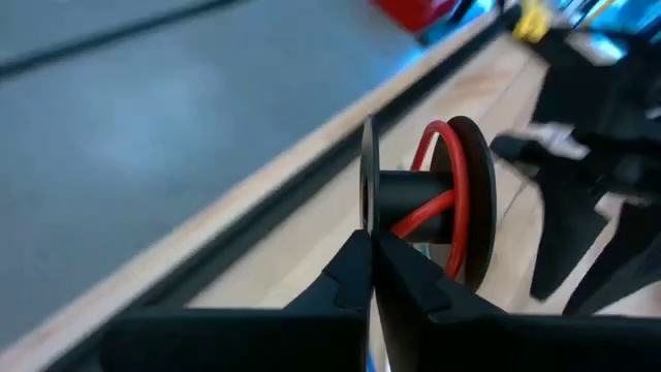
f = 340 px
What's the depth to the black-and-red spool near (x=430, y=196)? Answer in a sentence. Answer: That's 11.9 centimetres.
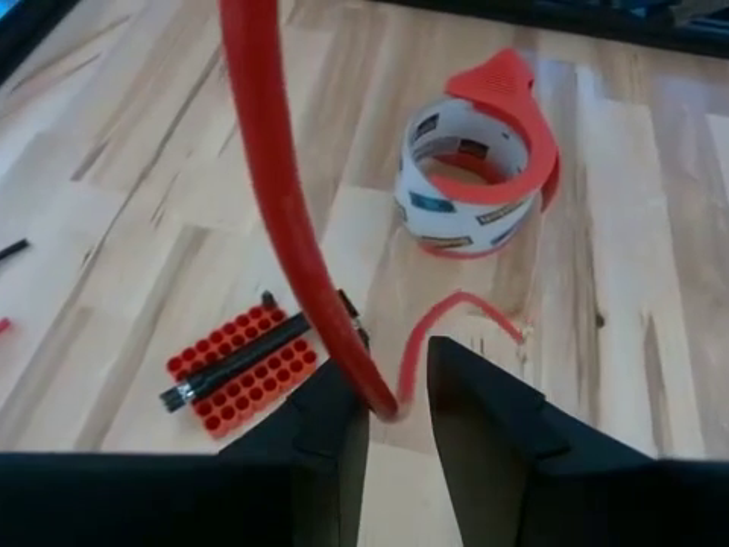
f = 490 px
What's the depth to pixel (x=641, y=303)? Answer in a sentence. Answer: That's 29.6 centimetres.
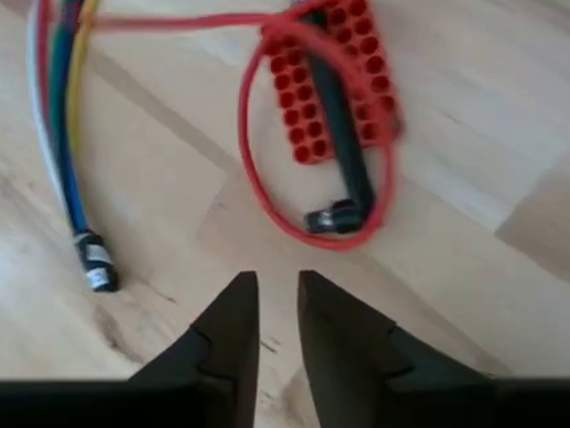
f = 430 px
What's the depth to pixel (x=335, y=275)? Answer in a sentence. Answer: That's 19.7 centimetres.
